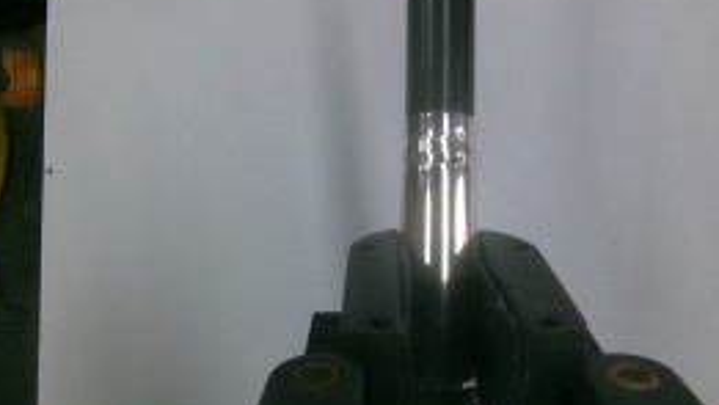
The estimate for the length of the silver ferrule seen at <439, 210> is one inch.
